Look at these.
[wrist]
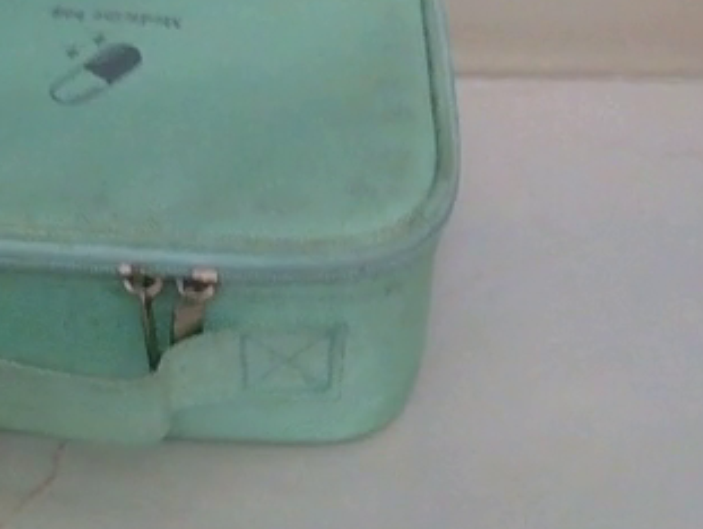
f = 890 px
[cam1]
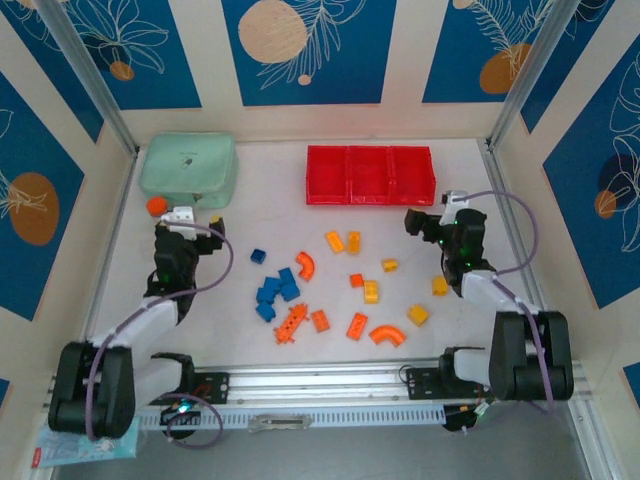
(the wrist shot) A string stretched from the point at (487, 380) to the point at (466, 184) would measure 120 mm.
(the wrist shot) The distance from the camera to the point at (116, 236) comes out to 245 mm.
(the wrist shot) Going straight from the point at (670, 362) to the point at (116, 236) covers 211 mm.
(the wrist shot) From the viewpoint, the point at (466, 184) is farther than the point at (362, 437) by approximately 113 mm.
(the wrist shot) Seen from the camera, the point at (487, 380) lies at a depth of 329 mm.
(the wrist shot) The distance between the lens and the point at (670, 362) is 340 mm.
